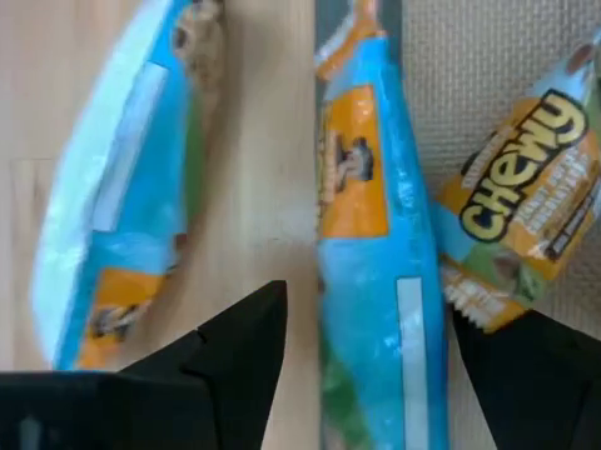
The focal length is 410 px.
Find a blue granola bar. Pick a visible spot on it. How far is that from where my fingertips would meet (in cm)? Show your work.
Where the fingertips would meet: at (374, 299), depth ≈ 11.0 cm
Blue granola bar: at (371, 238), depth ≈ 8.4 cm
Ahead = object depth − fingertip depth = 8.4 − 11.0 = -2.6 cm
Right of the fingertips ≈ -0.3 cm
Down from the fingertips ≈ -1.7 cm
Distance = √(ahead² + right² + down²) = √((-2.6)² + (-0.3)² + (-1.7)²) = 3.1 cm
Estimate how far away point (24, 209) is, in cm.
13.8
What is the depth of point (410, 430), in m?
0.09
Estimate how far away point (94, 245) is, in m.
0.10
